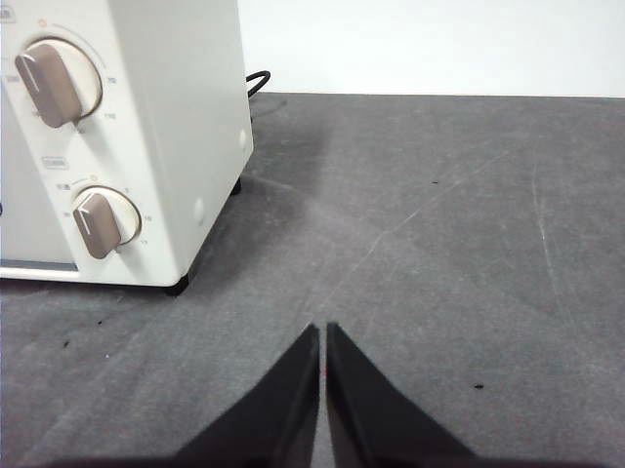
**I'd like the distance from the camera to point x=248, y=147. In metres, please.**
Around 0.414 metres

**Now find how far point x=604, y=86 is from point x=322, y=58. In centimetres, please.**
Around 41.3 centimetres

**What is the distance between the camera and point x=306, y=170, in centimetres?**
Around 47.2 centimetres

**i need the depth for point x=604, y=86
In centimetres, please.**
Around 64.2 centimetres

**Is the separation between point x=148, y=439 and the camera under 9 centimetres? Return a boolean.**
False

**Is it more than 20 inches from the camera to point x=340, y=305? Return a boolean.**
False

